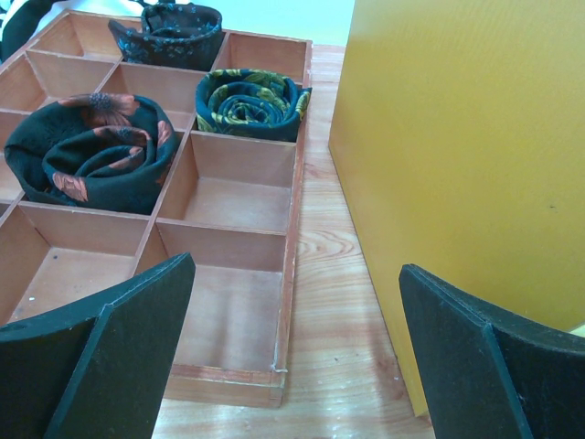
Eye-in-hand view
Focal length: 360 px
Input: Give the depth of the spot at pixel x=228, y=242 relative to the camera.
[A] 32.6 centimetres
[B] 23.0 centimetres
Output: [B] 23.0 centimetres
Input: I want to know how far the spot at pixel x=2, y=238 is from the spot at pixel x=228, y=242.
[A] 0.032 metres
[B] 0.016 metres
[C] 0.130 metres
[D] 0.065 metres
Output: [C] 0.130 metres
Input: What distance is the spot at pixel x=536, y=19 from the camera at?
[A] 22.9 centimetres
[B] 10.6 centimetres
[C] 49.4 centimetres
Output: [B] 10.6 centimetres
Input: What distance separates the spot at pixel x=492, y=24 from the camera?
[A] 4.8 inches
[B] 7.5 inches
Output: [A] 4.8 inches
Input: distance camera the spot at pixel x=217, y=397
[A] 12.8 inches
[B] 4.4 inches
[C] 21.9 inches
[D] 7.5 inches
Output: [D] 7.5 inches
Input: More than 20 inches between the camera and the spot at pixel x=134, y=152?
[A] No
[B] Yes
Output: [A] No
